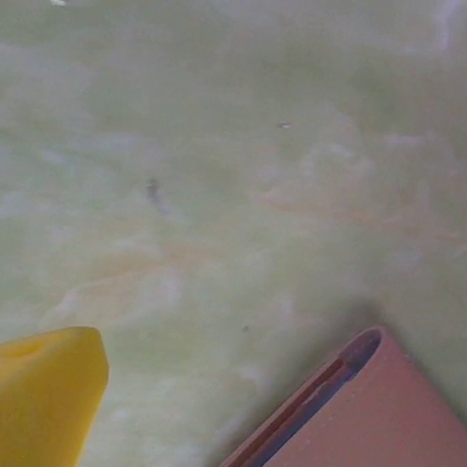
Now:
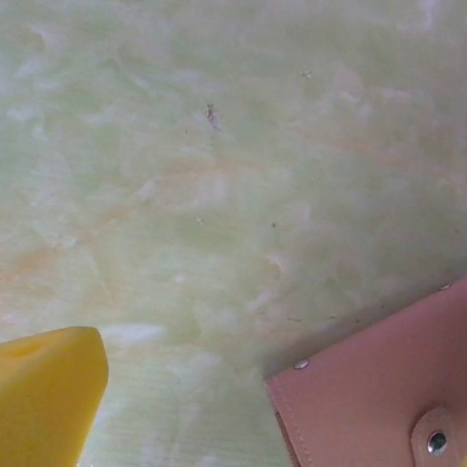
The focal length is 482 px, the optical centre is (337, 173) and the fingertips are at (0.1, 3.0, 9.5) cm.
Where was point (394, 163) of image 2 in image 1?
[400, 231]
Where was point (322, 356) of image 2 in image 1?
out of view
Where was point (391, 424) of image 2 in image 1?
out of view
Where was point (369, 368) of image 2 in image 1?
out of view
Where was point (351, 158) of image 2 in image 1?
[345, 231]
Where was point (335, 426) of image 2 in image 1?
out of view
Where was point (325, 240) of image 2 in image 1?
[313, 339]
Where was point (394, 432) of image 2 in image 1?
out of view
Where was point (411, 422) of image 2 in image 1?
out of view
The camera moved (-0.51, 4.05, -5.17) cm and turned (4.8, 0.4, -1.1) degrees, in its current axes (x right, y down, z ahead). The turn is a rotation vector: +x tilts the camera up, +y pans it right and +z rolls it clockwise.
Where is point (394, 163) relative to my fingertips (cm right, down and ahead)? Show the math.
Match in image 1: (400, 231)
Lens distortion: small
With the camera's turn undone = (400, 231) rotated by (-4.8, -0.4, 1.1) degrees = (396, 274)
Parallax in y = 274 - 163 = 111 px
Pixels from centre = 274 - 173 = 101 px
Depth = (focal length * move down - pixels from centre * move ahead) / parallax = (482 * 4.05 - 101 * (-5.17)) / 111 = (1952.1 - (-522.17)) / 111 = 2474.27 / 111 = 22.3 cm
Right of the camera = (x - centre x) * depth / focal length = (394 - 337) * 22.3 / 482 = 2.6 cm
Down from the camera = (y - centre y) * depth / focal length = (163 - 173) * 22.3 / 482 = -0.5 cm
Offset = (right, down, depth) - fingertips = (2.6, -0.5, 22.3) - (0.1, 3.0, 9.5) = (2.5, -3.5, 12.8) cm
Would closing now pinch that exact spot? no
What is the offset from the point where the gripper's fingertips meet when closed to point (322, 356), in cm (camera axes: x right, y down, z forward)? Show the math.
Match in image 1: out of view, so can't triangulate
Estimated depth: about 19.4 cm
Right of the camera = (x - centre x) * depth / focal length = (322 - 337) * 19.4 / 482 = -0.6 cm
Down from the camera = (y - centre y) * depth / focal length = (356 - 173) * 19.4 / 482 = 7.4 cm
Offset = (right, down, depth) - fingertips = (-0.6, 7.4, 19.4) - (0.1, 3.0, 9.5) = (-0.7, 4.4, 9.9) cm
Would closing now pinch that exact spot? no
